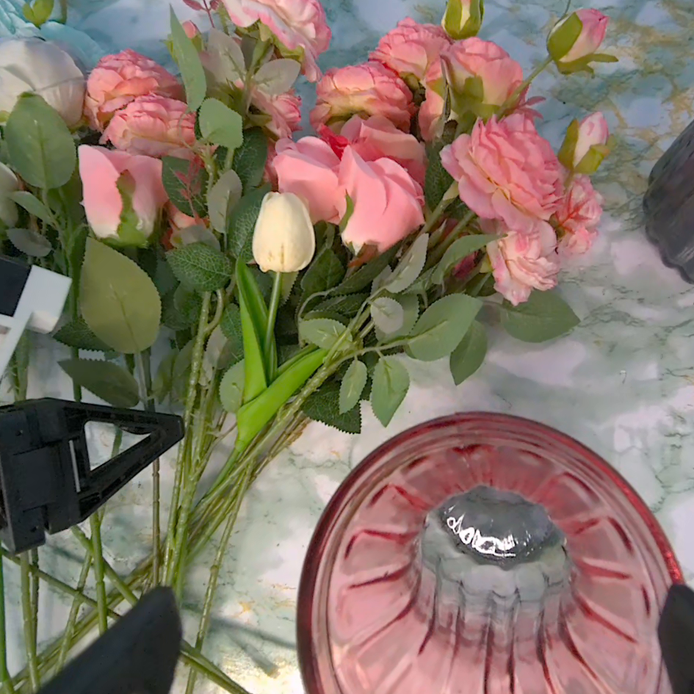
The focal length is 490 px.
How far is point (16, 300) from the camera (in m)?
0.27
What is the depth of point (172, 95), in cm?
38.8
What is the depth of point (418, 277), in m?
0.29
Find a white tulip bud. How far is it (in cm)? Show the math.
Position in the image: (283, 240)
Edges: (254, 232), (313, 232)
Apparent span = 313 - 254 = 59 px
Physical span: about 3.4 cm
Distance = focal length * physical span / apparent span = 490 * 3.4 / 59 = 28.2 cm
